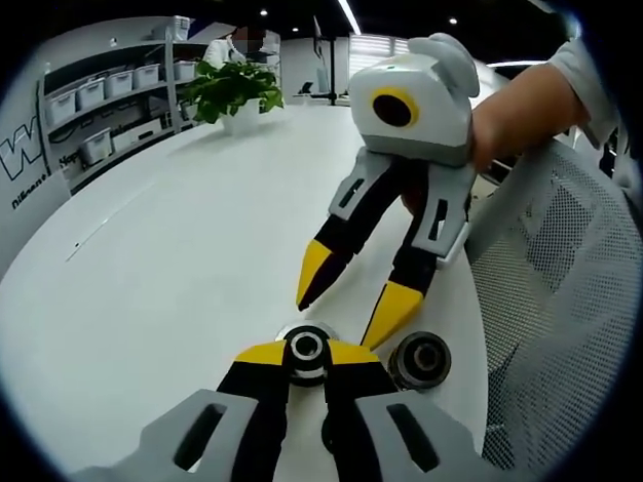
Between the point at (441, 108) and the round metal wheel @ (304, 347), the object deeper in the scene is the round metal wheel @ (304, 347).
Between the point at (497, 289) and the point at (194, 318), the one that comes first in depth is the point at (194, 318).
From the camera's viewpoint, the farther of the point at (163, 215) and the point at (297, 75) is the point at (297, 75).
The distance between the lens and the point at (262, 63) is 295.0 centimeters.
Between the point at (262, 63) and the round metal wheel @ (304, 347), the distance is 456.5 centimeters.
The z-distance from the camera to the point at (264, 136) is 60.3 centimeters.
